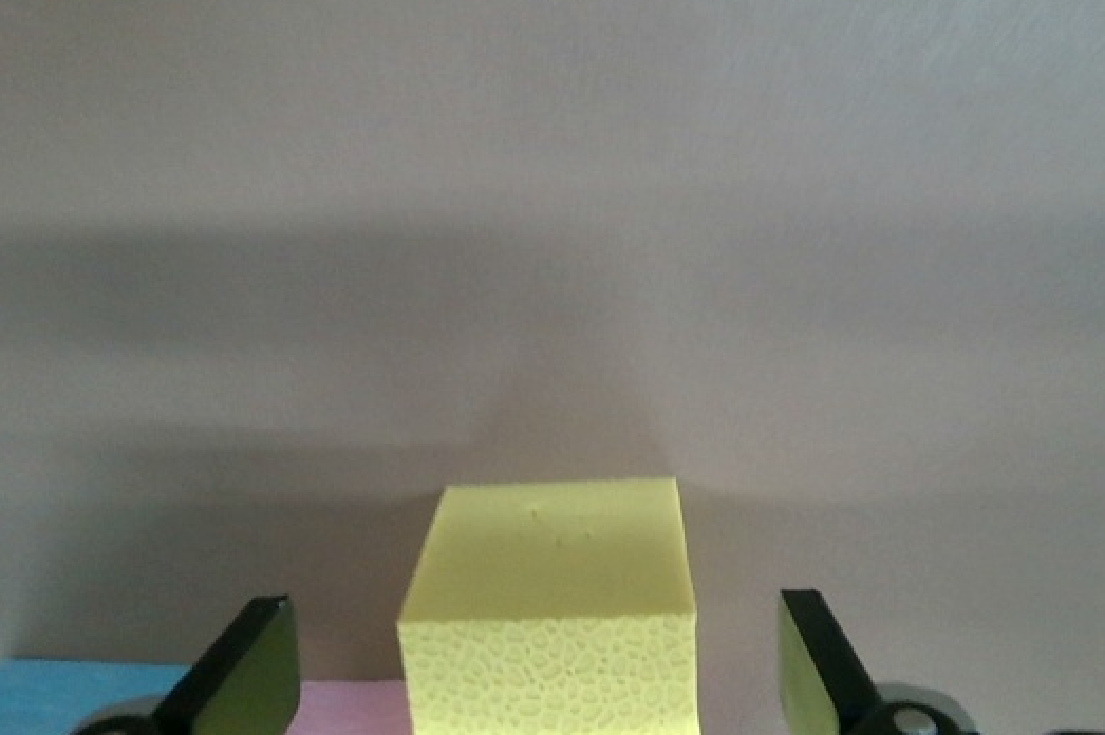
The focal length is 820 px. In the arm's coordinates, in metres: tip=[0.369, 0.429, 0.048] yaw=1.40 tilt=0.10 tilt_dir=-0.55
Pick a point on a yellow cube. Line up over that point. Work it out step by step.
Yellow cube: at (548, 622)
Spot straight below the gripper: (538, 607)
Gap right in the picture ≈ 0.003 m
Gap up in the picture ≈ 0.005 m
Picture right, in the arm's axes = (cos(yaw), sin(yaw)) = (cos(1.40), sin(1.40)) = (0.170, 0.985)
Picture up, in the arm's axes = (-sin(yaw), cos(yaw)) = (-0.985, 0.170)
Move = gap right · picture right + gap up · picture up = 0.003 · (0.170, 0.985) + 0.005 · (-0.985, 0.170) = (-0.004, 0.004) m
New position = tip + move = (0.369, 0.429) + (-0.004, 0.004) = (0.365, 0.433) m
Distance to move = √((-0.004)² + 0.004²) = 0.006 m
Lined up before the move (within 0.02 m)? 0.006 < 0.02, so yes
